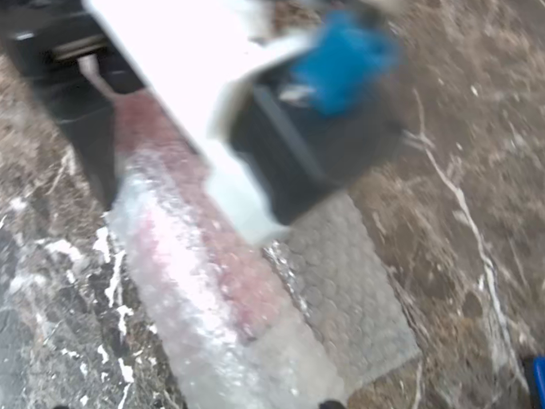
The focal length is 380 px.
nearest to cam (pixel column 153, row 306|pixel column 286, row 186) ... pixel column 286, row 186
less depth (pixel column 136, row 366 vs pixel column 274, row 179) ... pixel column 274, row 179
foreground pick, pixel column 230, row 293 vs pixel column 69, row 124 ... pixel column 69, row 124
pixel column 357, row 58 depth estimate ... 3.2 inches
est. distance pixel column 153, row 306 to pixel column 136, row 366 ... 1.8 inches
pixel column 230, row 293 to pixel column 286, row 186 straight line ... 3.9 inches
